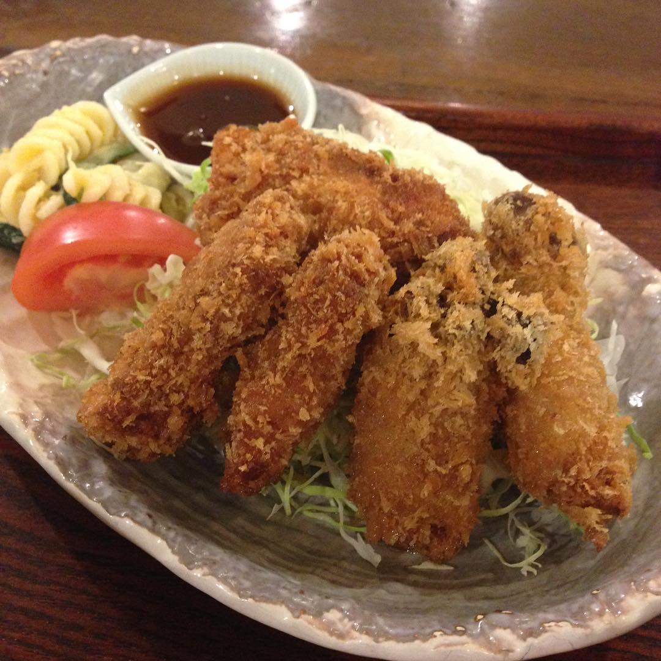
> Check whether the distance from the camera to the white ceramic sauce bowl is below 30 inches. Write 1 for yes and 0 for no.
1
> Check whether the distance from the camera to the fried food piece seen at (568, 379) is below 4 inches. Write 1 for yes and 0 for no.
0
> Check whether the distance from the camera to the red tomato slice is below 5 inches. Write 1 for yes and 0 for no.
0
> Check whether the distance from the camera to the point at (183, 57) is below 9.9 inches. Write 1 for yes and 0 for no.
0
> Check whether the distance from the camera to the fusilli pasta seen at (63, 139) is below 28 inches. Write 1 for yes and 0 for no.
1
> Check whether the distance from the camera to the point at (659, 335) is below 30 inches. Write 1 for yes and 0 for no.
1
